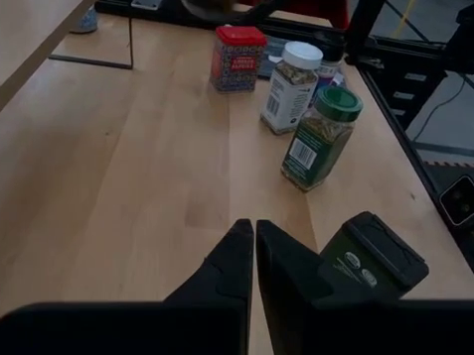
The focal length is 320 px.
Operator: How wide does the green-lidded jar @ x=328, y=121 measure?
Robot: The width of the green-lidded jar @ x=328, y=121 is 4.9 centimetres.
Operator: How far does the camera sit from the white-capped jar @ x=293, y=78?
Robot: From the lens, the white-capped jar @ x=293, y=78 is about 37.0 centimetres away.
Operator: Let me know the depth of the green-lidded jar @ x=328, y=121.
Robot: The z-distance from the camera to the green-lidded jar @ x=328, y=121 is 30.0 centimetres.
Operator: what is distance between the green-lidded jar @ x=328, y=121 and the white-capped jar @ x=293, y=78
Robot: The distance separating the green-lidded jar @ x=328, y=121 and the white-capped jar @ x=293, y=78 is roughly 9.6 centimetres.
